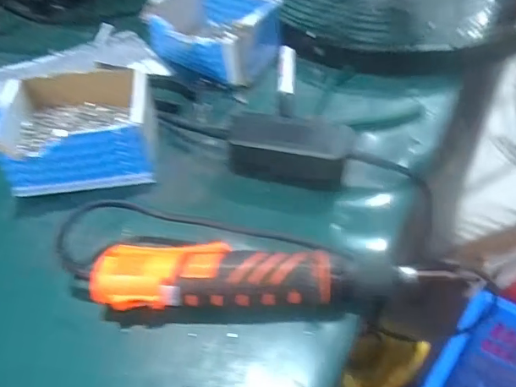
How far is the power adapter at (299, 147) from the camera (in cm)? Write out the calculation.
Edge pixels: (228, 134), (348, 157)
Real size across the view ~ 12.2 cm
Size in pixels = sqrt((348 - 228)**2 + (157 - 134)**2) = 122 px
Focal length ~ 470 px
Depth = focal length * real size / size in pixels = 470 * 12.2 / 122 = 47.0 cm
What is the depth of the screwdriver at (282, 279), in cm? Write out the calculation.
Edge pixels: (87, 281), (475, 276)
Real size across the view ~ 30.4 cm
Size in pixels = sqrt((475 - 87)**2 + (281 - 276)**2) = 388 px
Depth = focal length * real size / size in pixels = 470 * 30.4 / 388 = 36.8 cm
